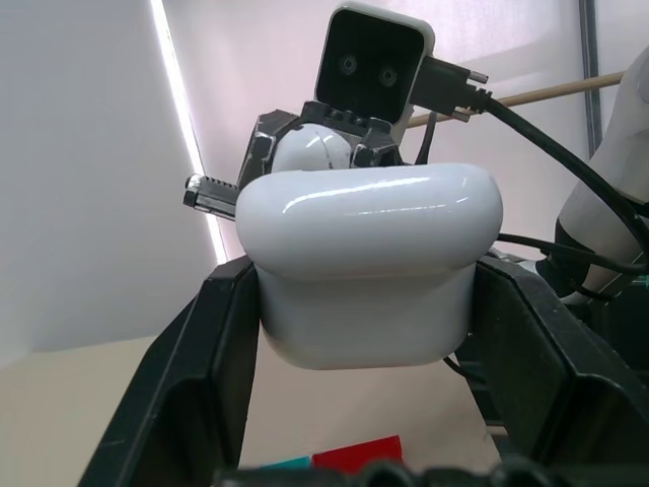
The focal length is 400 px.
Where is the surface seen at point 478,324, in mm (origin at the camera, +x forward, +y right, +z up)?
(90, 35, -18)

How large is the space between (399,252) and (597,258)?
263 millimetres

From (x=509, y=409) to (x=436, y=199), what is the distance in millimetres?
41

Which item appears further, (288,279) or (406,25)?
(406,25)

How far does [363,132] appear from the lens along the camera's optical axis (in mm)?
173

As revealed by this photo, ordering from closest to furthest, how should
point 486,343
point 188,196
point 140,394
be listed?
point 140,394 < point 486,343 < point 188,196

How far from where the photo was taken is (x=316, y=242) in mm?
75

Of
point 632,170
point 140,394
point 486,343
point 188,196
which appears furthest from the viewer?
point 632,170

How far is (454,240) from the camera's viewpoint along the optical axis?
0.242ft

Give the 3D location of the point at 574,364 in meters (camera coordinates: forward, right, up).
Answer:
(0.060, 0.038, -0.018)

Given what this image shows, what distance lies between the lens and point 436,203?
0.074 meters

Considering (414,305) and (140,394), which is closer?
(140,394)

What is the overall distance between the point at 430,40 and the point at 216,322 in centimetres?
15.4

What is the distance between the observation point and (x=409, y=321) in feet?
0.295

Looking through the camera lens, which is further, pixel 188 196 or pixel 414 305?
pixel 188 196

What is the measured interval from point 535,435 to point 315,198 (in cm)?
5.6

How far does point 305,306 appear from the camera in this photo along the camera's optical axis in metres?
0.089

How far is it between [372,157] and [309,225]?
83 mm

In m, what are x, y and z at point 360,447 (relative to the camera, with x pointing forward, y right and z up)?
(0.317, 0.029, -0.161)

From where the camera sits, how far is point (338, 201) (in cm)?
7.6

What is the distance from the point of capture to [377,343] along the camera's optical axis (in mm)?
92

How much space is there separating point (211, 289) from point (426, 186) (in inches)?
1.81

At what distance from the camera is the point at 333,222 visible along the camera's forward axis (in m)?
0.075
